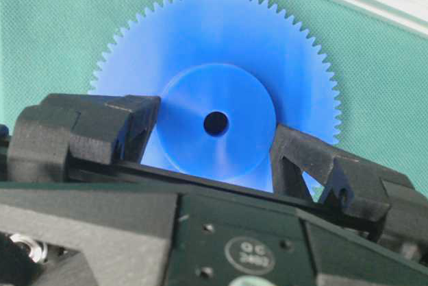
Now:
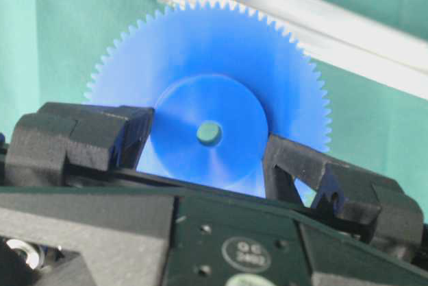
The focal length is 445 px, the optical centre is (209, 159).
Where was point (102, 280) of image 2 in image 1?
moved
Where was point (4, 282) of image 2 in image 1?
on the gripper
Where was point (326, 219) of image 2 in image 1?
on the gripper
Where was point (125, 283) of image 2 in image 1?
moved
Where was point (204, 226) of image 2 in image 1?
moved
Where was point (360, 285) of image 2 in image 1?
moved
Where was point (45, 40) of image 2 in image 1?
out of view
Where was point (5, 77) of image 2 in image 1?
out of view
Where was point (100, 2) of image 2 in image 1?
out of view
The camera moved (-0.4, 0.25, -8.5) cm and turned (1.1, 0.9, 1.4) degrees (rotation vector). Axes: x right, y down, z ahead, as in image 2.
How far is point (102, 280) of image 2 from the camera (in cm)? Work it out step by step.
Same point in image 1: it moved, so can't triangulate
Depth ≈ 9.0 cm
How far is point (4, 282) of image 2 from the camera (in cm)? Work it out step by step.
Same point in image 1: it moves with the camera, so can't triangulate
Depth ≈ 9.5 cm
